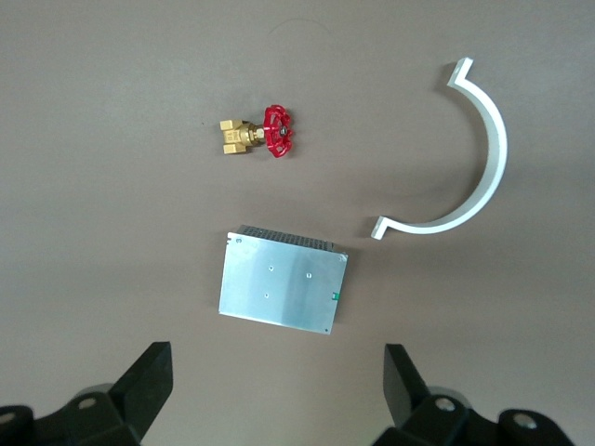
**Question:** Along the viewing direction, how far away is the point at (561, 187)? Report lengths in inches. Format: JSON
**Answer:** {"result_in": 15.2}

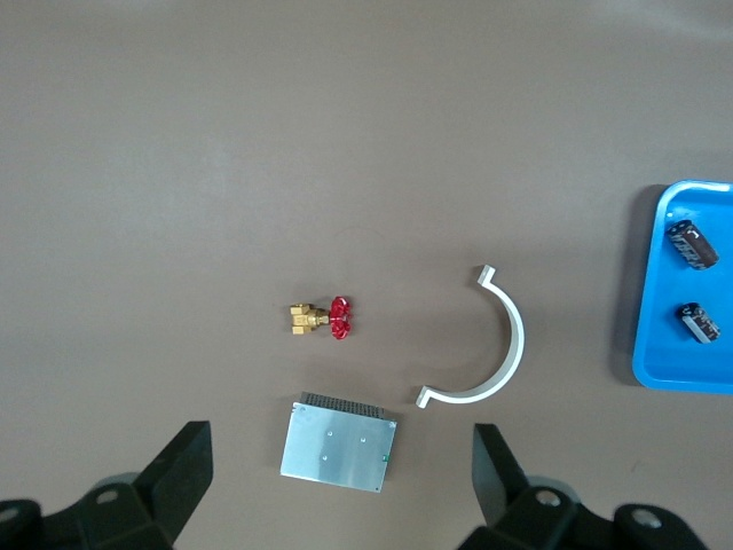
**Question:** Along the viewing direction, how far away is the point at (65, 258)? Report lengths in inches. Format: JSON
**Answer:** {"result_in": 21.7}

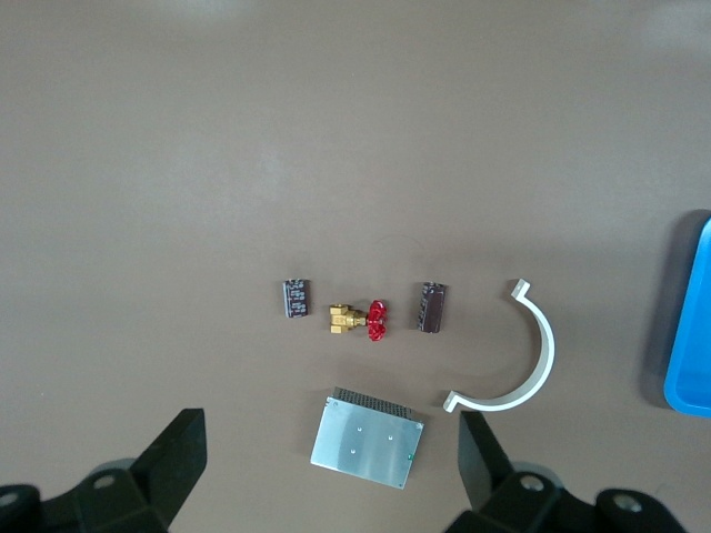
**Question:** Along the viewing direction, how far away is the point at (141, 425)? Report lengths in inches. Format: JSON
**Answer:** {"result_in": 24.4}

